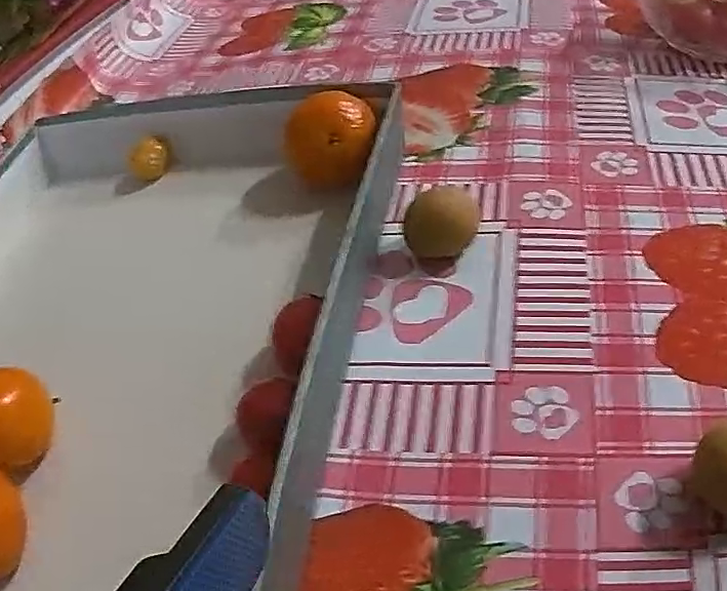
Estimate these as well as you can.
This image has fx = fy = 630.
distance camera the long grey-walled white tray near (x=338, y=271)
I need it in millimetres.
About 188 millimetres

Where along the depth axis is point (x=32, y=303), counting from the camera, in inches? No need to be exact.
About 10 inches

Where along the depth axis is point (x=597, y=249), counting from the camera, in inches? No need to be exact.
About 9 inches

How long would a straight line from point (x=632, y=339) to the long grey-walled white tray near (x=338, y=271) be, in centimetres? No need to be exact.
About 10 centimetres

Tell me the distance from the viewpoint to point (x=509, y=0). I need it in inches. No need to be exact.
About 15 inches

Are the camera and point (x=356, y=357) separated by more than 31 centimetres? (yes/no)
No

